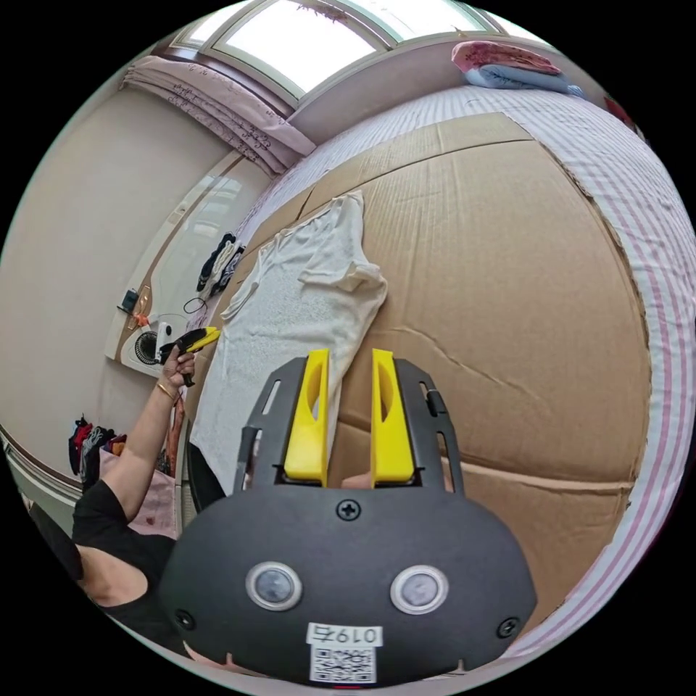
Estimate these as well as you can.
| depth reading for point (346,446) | 0.246 m |
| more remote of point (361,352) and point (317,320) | point (317,320) |
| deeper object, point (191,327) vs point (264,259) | point (191,327) |
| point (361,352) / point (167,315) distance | 1.927 m |
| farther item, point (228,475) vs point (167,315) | point (167,315) |
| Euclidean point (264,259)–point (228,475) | 0.763 m |
